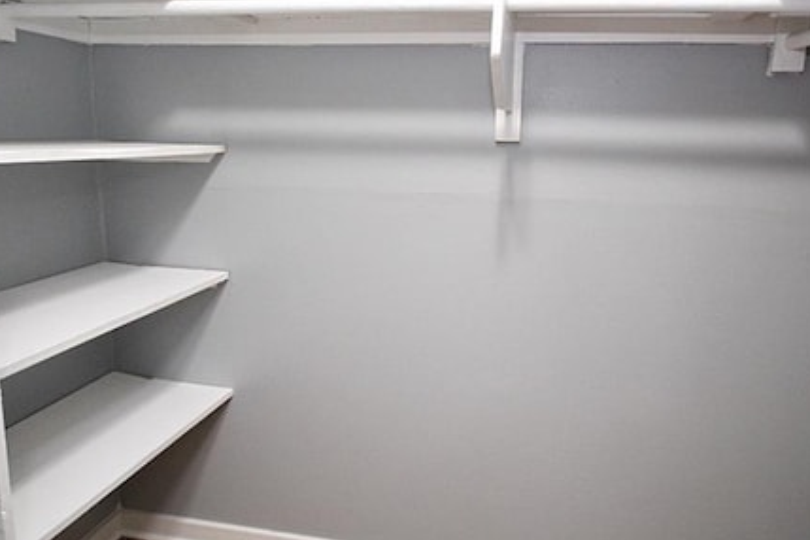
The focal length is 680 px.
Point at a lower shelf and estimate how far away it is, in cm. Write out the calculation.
Location: (95, 446)
Opposite edges: (14, 503), (223, 388)
Size in pixels = √((223 − 14)² + (503 − 388)²) = 239 px
Actual size ≈ 53.0 cm
Distance from the camera = focal length × actual size ÷ size in pixels = 680 × 53.0 ÷ 239 = 150.8 cm
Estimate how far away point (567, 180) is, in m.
1.538
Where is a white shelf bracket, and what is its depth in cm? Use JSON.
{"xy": [505, 70], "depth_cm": 131.0}
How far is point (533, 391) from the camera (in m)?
1.638
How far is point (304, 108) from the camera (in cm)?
162.4
